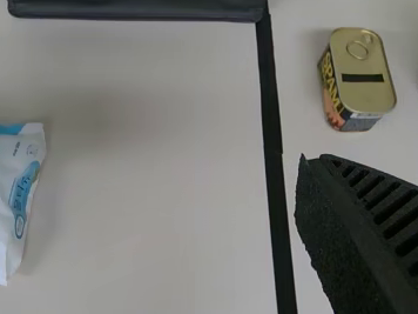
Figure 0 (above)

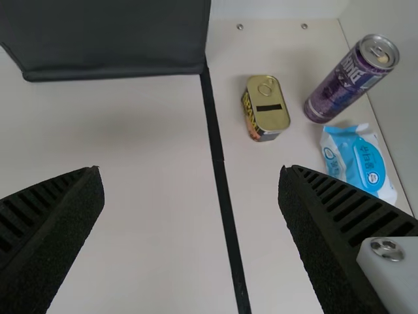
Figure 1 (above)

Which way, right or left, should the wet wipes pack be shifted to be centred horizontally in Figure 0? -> right
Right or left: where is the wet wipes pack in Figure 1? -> right
